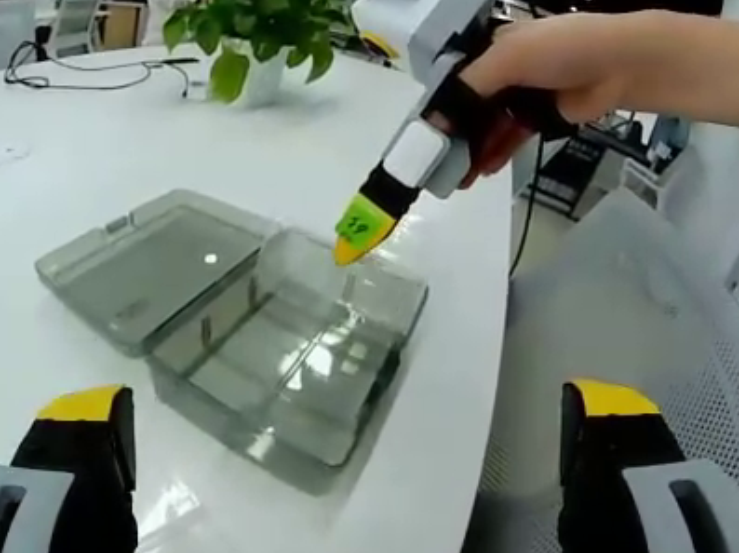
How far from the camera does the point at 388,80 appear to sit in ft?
4.238

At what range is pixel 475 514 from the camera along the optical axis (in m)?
0.202

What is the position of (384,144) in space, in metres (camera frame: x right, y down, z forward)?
(0.028, -0.229, 0.657)

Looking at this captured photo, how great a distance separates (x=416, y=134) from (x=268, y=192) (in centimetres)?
27.3

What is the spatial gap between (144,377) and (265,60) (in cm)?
57.8

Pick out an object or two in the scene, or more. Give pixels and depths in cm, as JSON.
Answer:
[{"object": "box", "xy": [205, 332], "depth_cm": 22.3}]

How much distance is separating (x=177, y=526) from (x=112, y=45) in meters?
4.782

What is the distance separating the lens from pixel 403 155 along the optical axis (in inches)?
7.25

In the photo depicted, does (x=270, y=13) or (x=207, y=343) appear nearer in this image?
(x=207, y=343)

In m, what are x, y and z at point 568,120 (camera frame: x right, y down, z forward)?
(0.117, -0.085, 0.192)

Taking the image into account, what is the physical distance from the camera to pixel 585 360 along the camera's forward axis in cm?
25.6

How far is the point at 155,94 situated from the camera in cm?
59.2

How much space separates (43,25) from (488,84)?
3052 millimetres

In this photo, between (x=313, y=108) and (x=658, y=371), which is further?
(x=313, y=108)

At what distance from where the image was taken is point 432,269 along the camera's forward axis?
38.2 centimetres

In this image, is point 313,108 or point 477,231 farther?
point 313,108

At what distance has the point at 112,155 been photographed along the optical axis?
1.260 ft

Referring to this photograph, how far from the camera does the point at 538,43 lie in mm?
155
